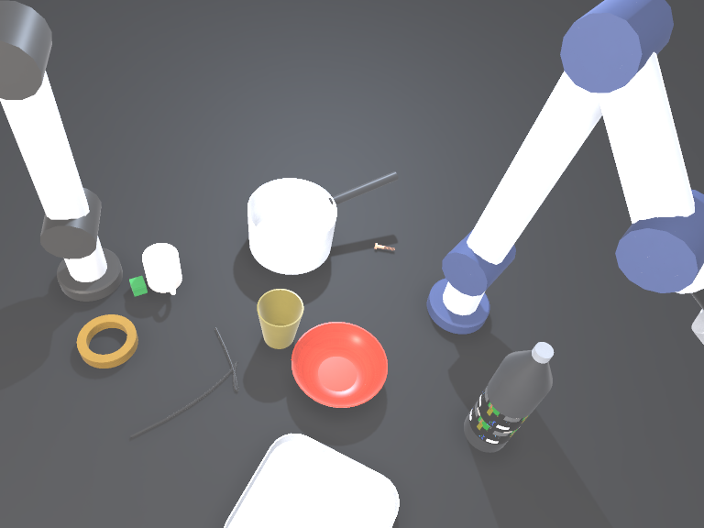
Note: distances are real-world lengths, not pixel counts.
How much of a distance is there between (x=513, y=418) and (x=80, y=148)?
123.5cm

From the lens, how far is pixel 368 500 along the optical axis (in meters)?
1.044

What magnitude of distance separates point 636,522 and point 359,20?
1.750 meters

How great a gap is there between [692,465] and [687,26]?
1.950 metres

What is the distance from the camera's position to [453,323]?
127.1 cm

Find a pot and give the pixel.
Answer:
[297,222]

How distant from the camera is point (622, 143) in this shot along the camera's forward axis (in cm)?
79.1

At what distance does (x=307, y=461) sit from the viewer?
107.5 centimetres

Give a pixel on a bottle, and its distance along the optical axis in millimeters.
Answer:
(510, 398), 973 millimeters

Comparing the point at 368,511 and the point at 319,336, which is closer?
the point at 368,511

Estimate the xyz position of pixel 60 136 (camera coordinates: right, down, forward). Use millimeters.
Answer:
(-476, -209, 959)

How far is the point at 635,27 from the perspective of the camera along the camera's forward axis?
0.720m

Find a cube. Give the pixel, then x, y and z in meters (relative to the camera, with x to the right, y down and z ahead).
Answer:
[137, 286], at (-0.451, 0.047, 1.239)

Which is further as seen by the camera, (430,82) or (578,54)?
(430,82)

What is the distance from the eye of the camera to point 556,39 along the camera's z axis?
2.178 meters

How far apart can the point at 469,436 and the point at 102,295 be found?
80.2 cm

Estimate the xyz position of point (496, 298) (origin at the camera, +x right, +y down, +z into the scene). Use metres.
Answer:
(0.337, 0.080, 1.373)

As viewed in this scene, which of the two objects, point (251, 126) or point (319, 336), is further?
point (251, 126)

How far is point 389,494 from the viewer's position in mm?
1056

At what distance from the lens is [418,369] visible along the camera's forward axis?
122.7 cm
